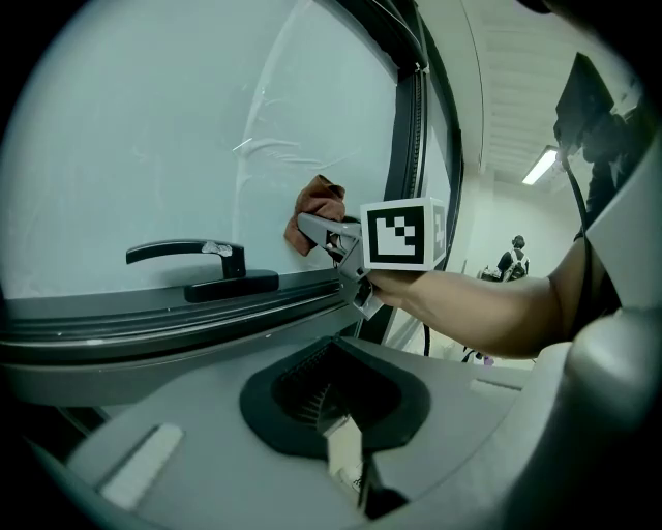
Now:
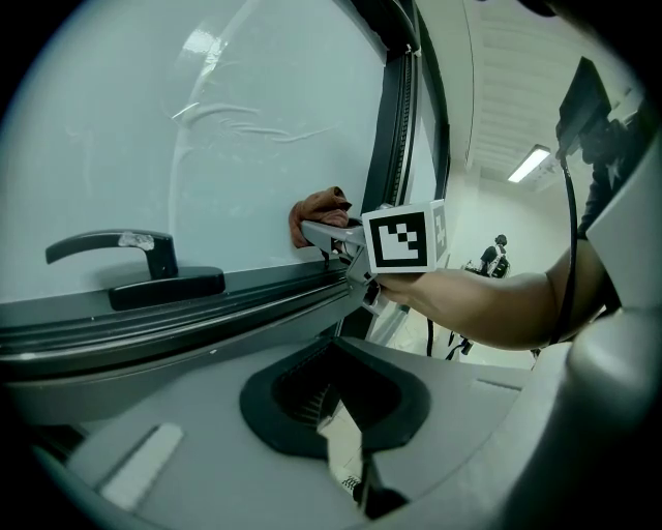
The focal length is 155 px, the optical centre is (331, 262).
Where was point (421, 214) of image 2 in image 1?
moved
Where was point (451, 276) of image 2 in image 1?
[449, 278]
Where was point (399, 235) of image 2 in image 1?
moved
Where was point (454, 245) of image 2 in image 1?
[471, 250]
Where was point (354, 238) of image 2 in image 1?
moved
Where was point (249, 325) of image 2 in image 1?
[296, 316]
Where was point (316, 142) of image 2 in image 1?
[342, 167]
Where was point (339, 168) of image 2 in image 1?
[361, 187]
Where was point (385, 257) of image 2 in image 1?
moved
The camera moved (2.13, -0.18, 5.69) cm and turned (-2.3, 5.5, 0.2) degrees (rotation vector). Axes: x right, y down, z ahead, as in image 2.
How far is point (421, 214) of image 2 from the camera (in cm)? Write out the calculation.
Match in image 1: it moved, so can't triangulate
Estimated depth ~ 11.9 cm
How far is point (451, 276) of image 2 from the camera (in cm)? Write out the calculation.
Match in image 1: (449, 278)
Lens distortion: too large to triangulate
Estimated depth ~ 15.6 cm
